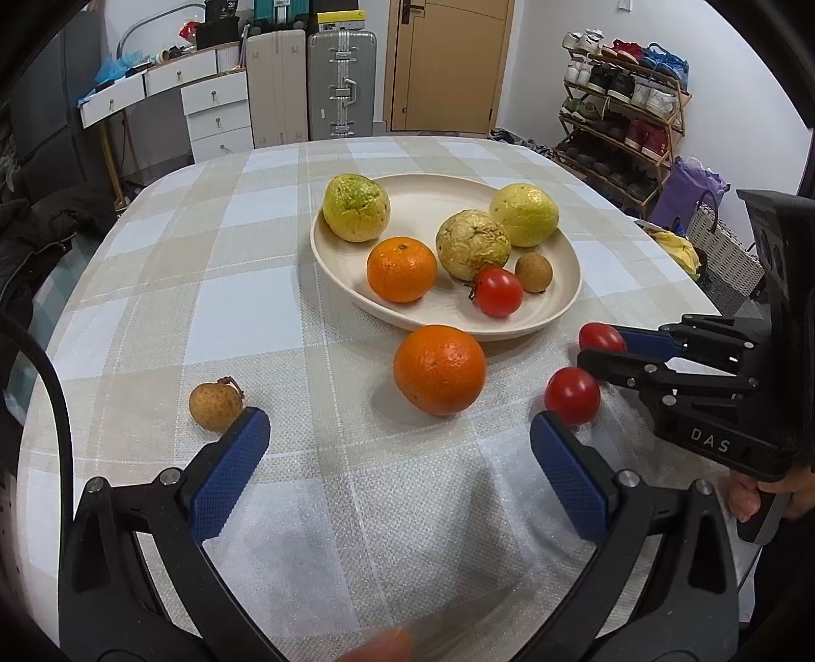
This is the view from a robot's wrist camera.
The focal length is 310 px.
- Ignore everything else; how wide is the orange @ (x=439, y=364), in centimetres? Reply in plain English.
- The estimated width of the orange @ (x=439, y=364) is 4.6 centimetres.
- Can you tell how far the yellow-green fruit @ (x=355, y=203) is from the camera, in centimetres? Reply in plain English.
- The yellow-green fruit @ (x=355, y=203) lies at roughly 23.3 centimetres from the camera.
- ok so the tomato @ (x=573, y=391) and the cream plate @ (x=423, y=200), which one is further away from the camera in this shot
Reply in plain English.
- Comparing the tomato @ (x=573, y=391) with the cream plate @ (x=423, y=200), the object at greater depth is the cream plate.
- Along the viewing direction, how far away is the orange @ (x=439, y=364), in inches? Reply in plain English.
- The orange @ (x=439, y=364) is at a depth of 5.7 inches.
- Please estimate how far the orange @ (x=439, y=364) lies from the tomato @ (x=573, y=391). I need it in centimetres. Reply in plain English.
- As the crow flies, the orange @ (x=439, y=364) to the tomato @ (x=573, y=391) is 8.0 centimetres.
